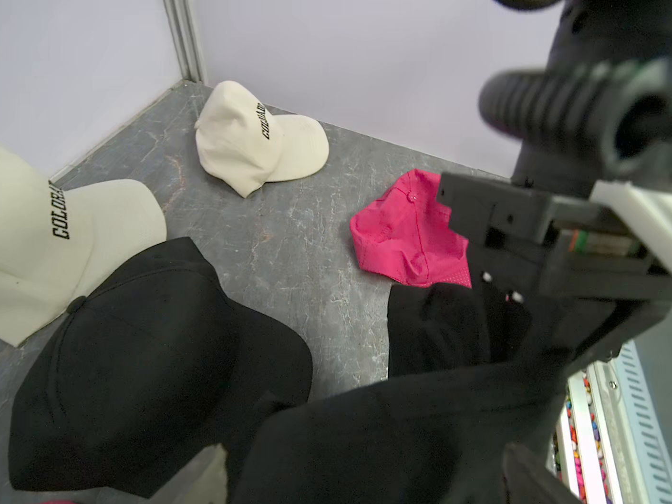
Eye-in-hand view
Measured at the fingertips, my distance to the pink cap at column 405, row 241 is 39.8 cm.
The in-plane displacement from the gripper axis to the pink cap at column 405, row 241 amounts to 7.2 cm to the right and 7.6 cm down.
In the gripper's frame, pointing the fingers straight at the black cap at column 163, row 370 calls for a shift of 14.6 cm to the left and 7.8 cm down.
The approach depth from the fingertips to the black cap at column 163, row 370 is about 12.6 cm.
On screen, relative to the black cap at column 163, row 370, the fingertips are lower.
